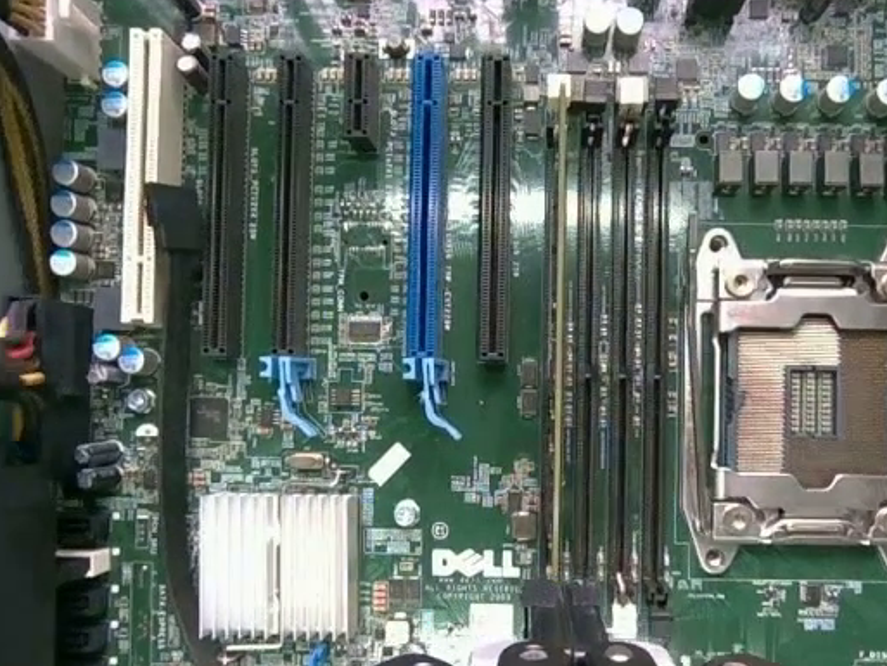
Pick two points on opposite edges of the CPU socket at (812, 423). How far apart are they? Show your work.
Real span ~ 8.4 cm
Edge pixels: (812, 260), (812, 544)
Span in the image = 544 - 260 = 284 px
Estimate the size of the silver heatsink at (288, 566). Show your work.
Real span ~ 4.5 cm
Edge pixels: (199, 566), (355, 566)
Span in the image = 355 - 199 = 156 px
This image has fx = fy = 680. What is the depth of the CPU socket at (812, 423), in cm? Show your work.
Distance from the camera = focal length * real span / span in the image = 680 * 8.4 / 284 = 20.1 cm
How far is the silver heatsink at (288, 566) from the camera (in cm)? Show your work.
Distance from the camera = focal length * real span / span in the image = 680 * 4.5 / 156 = 19.6 cm
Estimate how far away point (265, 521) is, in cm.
19.9
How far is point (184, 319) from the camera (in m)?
0.199
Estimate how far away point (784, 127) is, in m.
0.206
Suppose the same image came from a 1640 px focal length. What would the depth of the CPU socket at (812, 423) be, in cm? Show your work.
Distance from the camera = focal length * real span / span in the image = 1640 * 8.4 / 284 = 48.5 cm
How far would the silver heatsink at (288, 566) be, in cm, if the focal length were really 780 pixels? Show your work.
Distance from the camera = focal length * real span / span in the image = 780 * 4.5 / 156 = 22.5 cm
